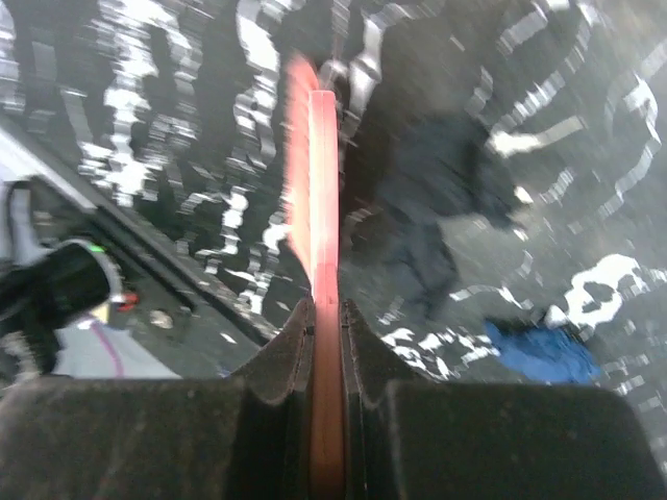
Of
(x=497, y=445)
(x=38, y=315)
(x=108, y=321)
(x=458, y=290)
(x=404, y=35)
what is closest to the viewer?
(x=497, y=445)

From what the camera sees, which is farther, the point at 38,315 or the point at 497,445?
the point at 38,315

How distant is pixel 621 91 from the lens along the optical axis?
162mm

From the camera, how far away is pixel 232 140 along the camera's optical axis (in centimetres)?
25.6

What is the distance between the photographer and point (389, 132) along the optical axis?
0.21 metres

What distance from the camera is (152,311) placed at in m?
0.39

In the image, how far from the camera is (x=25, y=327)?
0.935ft

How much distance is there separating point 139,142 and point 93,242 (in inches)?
4.78

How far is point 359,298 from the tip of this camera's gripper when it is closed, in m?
0.12

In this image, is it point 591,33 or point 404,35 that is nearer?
point 591,33

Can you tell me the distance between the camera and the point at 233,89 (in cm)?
23.9

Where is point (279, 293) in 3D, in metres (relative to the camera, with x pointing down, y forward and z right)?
(0.029, 0.302, -0.040)

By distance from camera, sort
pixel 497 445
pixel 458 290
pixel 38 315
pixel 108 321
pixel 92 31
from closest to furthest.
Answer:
pixel 497 445 → pixel 458 290 → pixel 92 31 → pixel 38 315 → pixel 108 321

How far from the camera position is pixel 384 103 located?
20.5 cm

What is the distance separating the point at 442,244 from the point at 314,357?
0.15 meters

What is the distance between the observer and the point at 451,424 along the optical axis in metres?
0.03

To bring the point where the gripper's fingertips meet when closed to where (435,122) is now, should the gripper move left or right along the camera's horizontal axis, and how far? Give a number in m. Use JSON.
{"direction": "right", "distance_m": 0.051}

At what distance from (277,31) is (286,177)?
80mm

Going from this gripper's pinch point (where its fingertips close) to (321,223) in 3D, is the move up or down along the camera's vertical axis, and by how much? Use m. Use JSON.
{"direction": "up", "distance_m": 0.030}

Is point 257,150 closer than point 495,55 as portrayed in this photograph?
No

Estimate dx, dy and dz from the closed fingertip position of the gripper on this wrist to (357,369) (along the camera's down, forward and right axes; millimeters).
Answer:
(4, -67, 6)

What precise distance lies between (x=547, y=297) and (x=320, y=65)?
170mm

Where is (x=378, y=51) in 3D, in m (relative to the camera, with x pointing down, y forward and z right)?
(-0.097, 0.195, 0.022)

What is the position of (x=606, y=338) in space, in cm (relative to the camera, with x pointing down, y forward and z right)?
(4.4, 21.1, 14.2)

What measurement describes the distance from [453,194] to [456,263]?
4.1cm

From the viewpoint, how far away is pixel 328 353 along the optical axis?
0.10 m

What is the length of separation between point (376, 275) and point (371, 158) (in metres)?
0.07
